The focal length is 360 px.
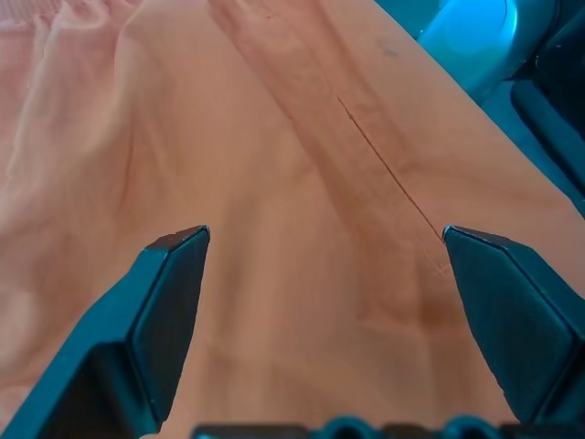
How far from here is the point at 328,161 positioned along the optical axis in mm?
142

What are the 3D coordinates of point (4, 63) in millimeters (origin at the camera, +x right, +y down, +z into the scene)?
(-142, -78, 176)

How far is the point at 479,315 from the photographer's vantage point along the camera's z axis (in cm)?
9.1

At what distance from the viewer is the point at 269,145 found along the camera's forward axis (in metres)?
0.143

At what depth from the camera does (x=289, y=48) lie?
0.161m

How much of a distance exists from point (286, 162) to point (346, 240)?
0.040m

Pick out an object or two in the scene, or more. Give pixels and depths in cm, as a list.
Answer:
- fabric (302, 182): 13.8 cm

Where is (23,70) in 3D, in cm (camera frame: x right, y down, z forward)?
(-13.1, -7.3, 17.3)

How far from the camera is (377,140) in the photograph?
0.141 m

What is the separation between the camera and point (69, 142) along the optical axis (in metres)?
0.165

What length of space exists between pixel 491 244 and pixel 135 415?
0.082 meters

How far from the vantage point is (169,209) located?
14.4cm

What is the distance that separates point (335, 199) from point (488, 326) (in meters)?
0.066

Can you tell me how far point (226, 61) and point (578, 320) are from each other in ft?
0.508

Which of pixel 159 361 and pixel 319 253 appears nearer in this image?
pixel 159 361

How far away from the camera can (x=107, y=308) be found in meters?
0.064

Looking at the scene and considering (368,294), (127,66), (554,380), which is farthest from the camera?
(127,66)

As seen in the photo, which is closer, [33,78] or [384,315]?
[384,315]
